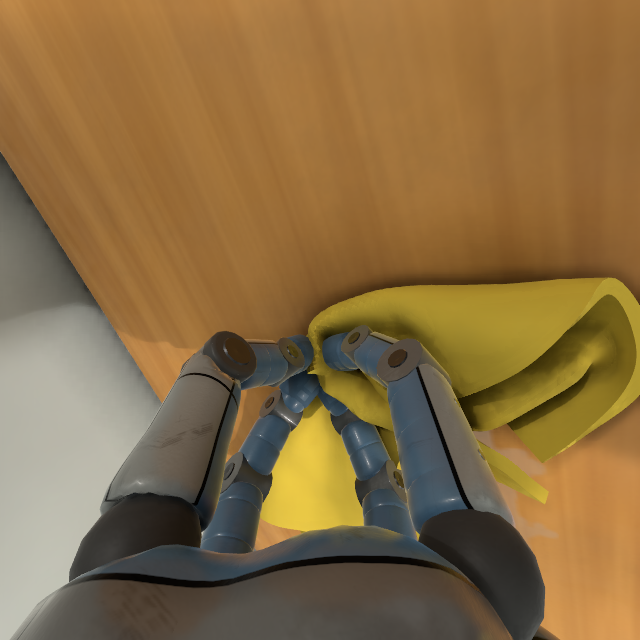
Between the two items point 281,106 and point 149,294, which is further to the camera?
point 149,294

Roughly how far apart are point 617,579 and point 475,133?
210 millimetres

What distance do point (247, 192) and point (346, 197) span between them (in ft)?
0.147

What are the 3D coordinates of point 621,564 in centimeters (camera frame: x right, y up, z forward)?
(14.0, -11.3, 12.5)

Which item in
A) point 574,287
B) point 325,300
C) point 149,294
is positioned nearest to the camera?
point 574,287

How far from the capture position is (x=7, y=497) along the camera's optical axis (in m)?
0.160

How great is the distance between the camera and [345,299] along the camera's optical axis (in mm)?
121

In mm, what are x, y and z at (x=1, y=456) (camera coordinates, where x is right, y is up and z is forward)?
(-189, -81, 161)

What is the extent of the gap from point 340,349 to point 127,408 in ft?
0.694

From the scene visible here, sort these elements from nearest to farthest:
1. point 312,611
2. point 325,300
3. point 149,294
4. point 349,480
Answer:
point 312,611 < point 325,300 < point 349,480 < point 149,294

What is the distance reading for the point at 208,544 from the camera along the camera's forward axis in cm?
7.7

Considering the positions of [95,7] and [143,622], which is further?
[95,7]

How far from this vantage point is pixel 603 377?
0.296 feet

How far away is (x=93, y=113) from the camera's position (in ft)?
0.426

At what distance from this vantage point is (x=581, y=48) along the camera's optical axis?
6.7 cm

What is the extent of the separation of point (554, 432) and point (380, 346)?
0.237ft

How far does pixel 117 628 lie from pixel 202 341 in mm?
156

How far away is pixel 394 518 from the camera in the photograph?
3.33 inches

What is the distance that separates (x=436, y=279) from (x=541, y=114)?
53mm

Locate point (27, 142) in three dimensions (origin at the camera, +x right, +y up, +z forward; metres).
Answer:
(-0.168, 0.102, 0.155)

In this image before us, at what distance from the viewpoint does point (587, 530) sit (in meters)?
0.125

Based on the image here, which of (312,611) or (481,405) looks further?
(481,405)

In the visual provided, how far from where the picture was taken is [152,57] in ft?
0.355
